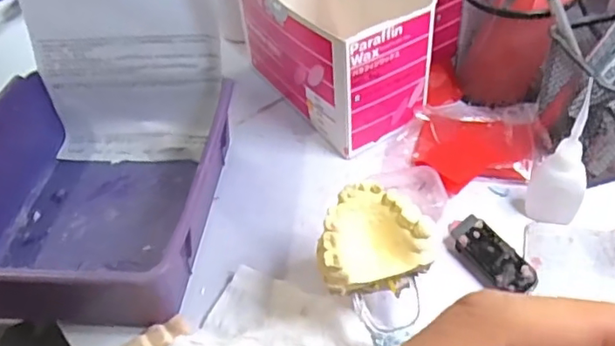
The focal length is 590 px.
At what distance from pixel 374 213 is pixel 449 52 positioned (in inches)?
9.31

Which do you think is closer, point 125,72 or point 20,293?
point 20,293

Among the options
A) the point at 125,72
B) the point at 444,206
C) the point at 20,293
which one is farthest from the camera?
the point at 125,72

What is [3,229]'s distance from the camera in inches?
16.39

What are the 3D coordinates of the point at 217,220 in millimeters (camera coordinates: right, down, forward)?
(-62, 34, 419)

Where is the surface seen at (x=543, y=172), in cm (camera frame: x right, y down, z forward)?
(15.5, -0.1, 37.3)

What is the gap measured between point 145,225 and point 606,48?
0.346m

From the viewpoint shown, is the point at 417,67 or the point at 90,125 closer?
the point at 417,67

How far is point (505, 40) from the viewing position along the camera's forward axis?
0.454 metres

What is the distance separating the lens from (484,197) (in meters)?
0.414

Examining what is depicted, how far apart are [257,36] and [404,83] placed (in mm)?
141

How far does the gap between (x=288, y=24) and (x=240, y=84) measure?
4.61 inches

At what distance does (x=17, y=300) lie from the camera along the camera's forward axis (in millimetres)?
339

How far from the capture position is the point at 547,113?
429 mm

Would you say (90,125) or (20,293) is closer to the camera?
(20,293)

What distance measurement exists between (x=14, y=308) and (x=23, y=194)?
119mm

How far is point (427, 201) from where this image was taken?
1.296ft

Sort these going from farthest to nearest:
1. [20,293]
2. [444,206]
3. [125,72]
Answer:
[125,72], [444,206], [20,293]

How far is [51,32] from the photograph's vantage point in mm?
432

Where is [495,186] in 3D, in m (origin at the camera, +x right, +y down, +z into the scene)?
(0.137, 0.010, 0.418)

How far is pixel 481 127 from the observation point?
1.492 feet

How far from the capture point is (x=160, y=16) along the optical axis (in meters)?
0.414
